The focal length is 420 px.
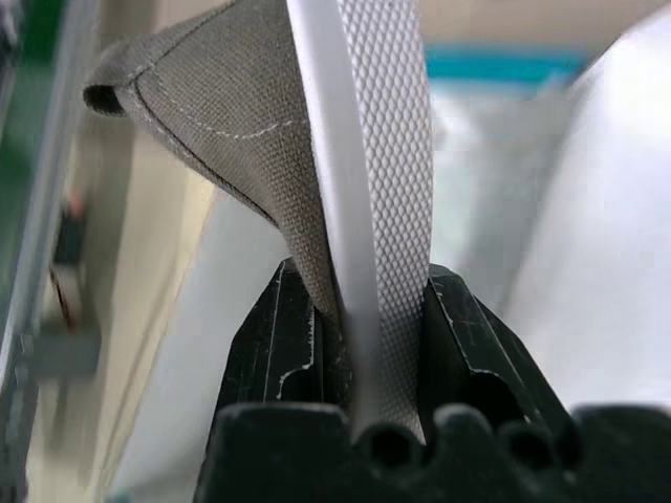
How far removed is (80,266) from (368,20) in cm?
42.3

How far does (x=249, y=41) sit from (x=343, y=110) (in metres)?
0.031

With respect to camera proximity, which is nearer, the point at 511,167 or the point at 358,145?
the point at 358,145

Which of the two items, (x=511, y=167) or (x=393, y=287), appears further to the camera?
(x=511, y=167)

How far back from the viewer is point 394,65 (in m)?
0.062

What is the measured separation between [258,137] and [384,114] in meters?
0.024

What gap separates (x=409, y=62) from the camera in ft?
0.207

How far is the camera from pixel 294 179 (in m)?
0.070

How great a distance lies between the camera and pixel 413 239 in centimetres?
6.8

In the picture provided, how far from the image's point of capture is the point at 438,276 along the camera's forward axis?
7.7 cm

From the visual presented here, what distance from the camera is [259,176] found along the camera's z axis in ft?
0.244

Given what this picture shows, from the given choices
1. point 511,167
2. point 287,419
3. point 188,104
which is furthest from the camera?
point 511,167

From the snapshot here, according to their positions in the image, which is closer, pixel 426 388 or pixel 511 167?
pixel 426 388

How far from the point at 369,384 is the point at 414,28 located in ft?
0.192

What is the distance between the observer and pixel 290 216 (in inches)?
2.76

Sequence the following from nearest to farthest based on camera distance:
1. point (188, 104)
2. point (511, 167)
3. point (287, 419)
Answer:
point (287, 419) → point (188, 104) → point (511, 167)

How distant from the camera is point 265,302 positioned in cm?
7.0

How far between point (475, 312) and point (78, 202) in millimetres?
459

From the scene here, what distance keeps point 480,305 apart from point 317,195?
34 mm

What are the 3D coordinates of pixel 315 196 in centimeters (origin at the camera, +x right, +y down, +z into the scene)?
(-0.3, -0.9, 6.8)

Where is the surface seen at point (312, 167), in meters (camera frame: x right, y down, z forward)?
(-0.003, -0.014, 0.068)

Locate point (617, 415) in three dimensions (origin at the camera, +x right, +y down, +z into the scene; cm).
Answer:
(4.1, 2.4, 6.0)

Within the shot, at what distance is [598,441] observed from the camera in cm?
5.7
